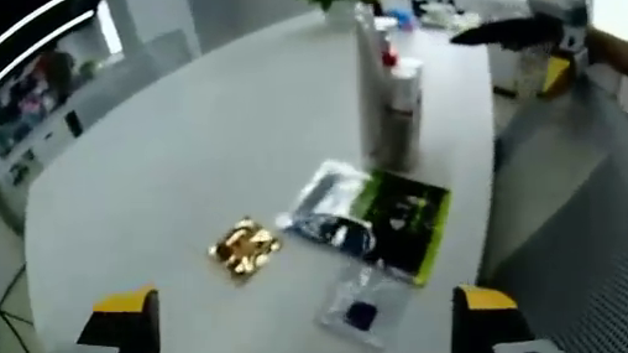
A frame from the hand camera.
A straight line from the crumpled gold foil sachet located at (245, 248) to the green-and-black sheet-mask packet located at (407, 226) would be 16.5 cm long.
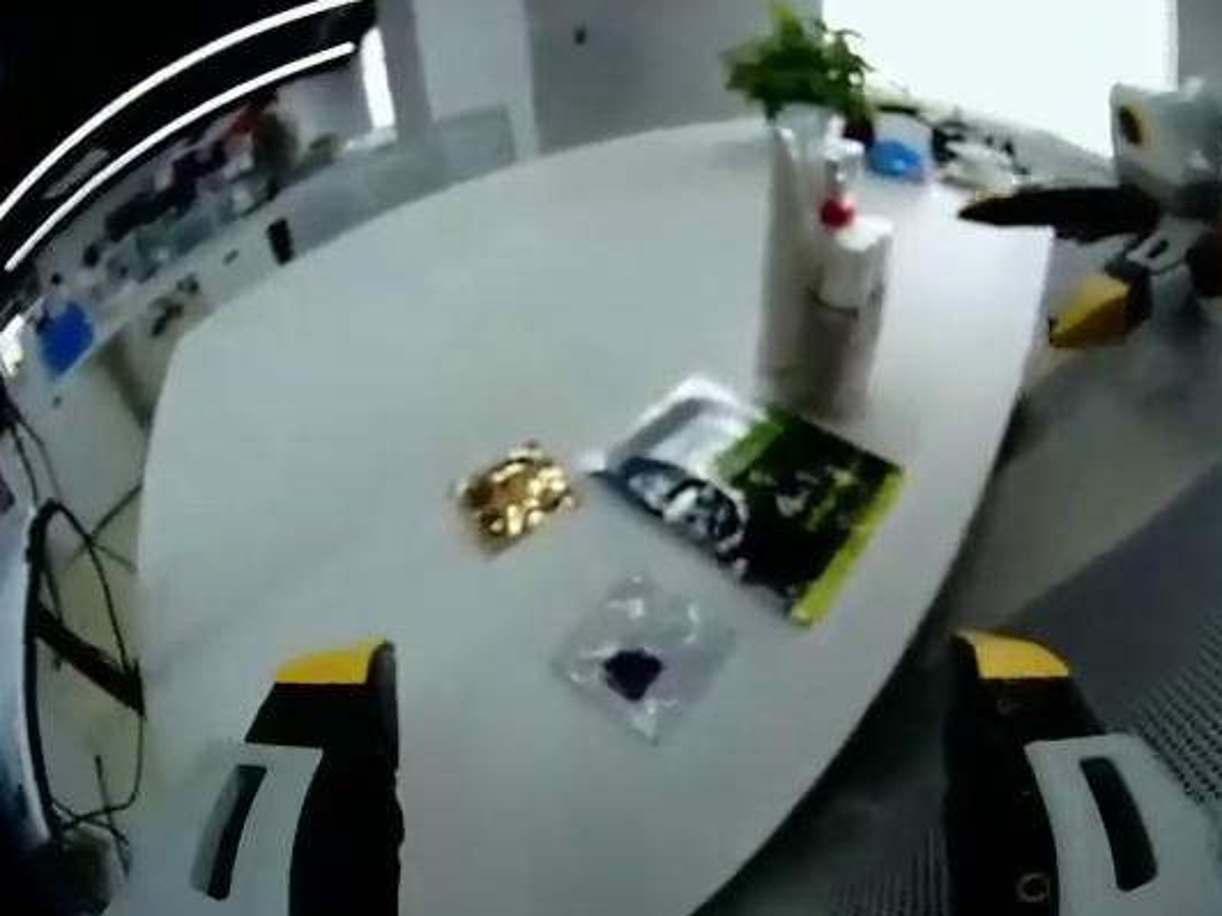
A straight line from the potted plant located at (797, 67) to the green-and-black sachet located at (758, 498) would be 101.0 cm long.
